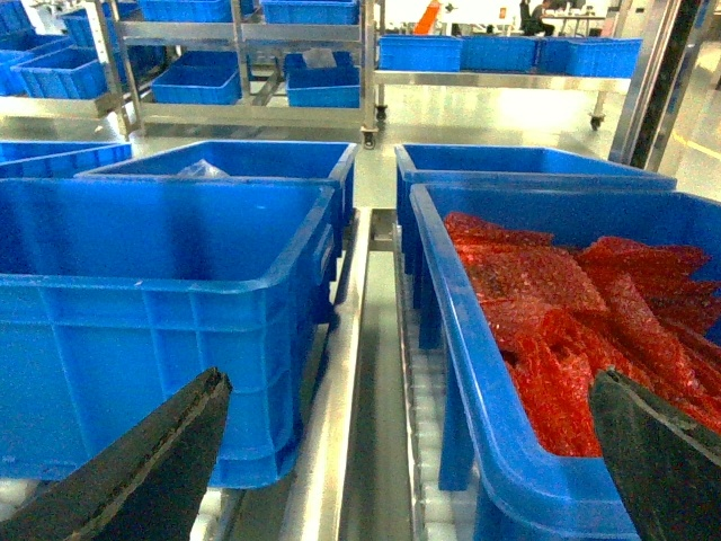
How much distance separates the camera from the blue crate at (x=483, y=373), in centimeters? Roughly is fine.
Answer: 19
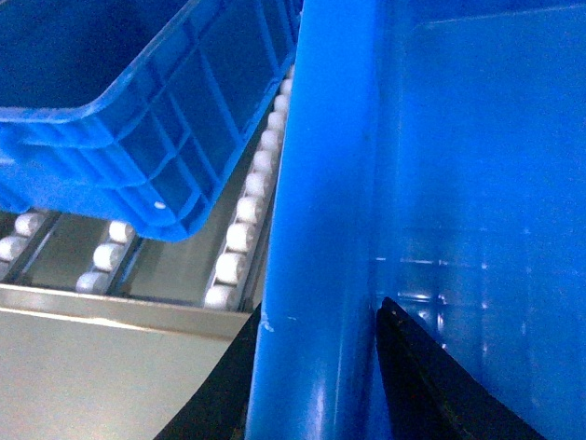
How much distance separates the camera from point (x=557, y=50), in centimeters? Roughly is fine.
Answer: 22
